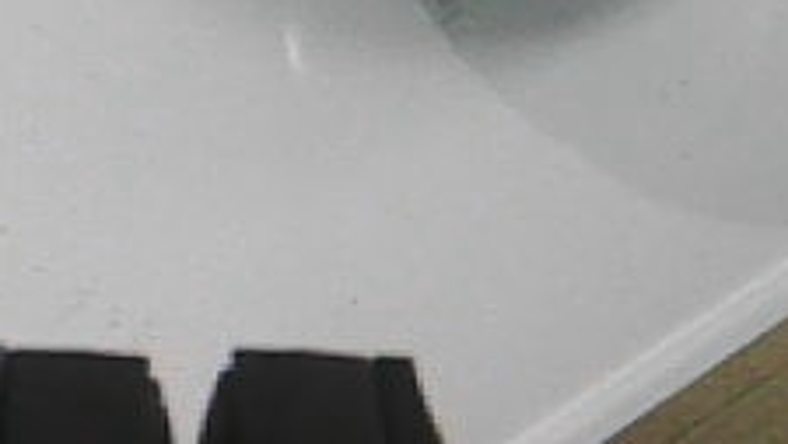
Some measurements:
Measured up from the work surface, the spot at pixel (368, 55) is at 0.000 meters.
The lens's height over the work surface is 0.339 meters.
